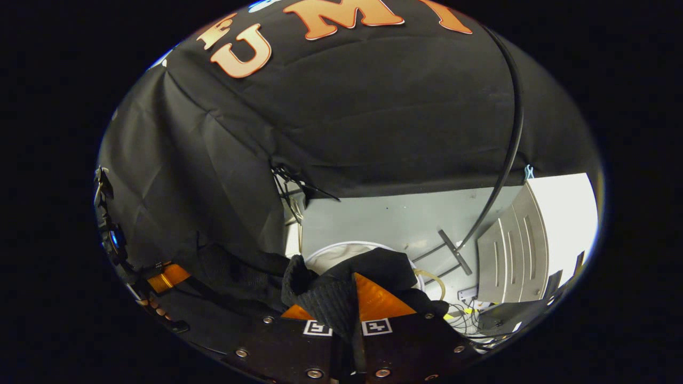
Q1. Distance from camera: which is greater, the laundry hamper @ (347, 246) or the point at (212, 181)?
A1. point at (212, 181)

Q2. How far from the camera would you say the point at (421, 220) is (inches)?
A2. 39.2

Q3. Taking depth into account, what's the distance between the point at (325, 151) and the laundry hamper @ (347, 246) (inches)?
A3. 23.6

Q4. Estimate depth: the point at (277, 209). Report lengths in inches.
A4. 45.4

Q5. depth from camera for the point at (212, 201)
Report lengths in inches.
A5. 30.2

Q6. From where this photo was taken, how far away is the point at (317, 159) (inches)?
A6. 37.3

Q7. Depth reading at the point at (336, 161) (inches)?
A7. 37.4

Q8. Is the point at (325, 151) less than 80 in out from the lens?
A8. Yes.

